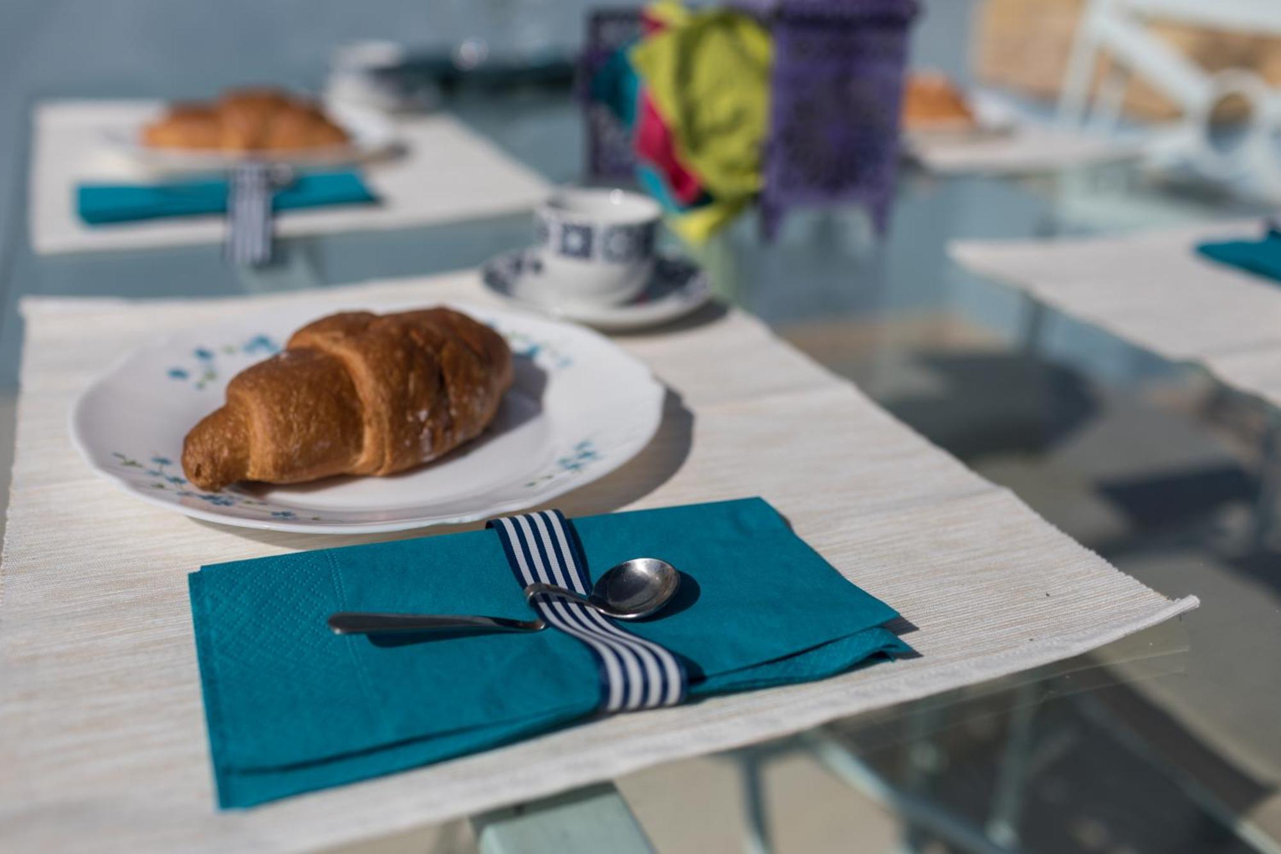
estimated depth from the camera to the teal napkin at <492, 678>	53.3 centimetres
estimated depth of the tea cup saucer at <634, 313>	82.1 centimetres
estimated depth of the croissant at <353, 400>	65.7 centimetres
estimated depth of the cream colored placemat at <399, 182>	109.6 centimetres
